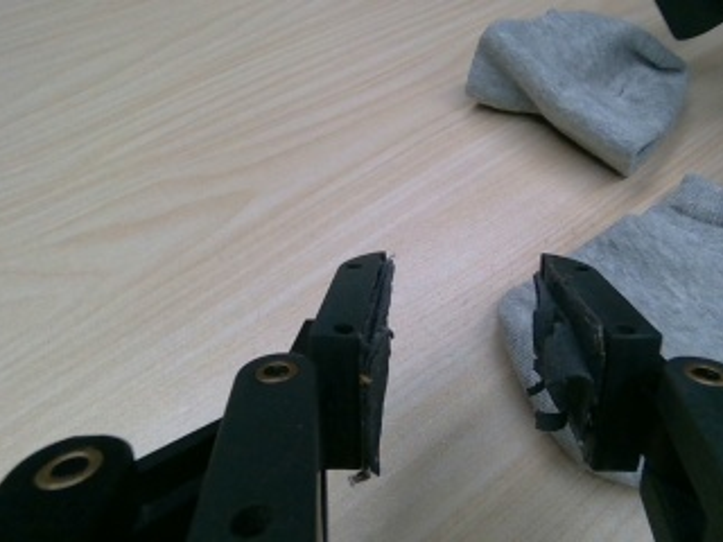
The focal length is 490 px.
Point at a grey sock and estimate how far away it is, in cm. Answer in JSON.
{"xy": [572, 66], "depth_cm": 20.1}
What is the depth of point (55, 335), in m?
0.152
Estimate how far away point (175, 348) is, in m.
0.150
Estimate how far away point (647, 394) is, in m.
0.074
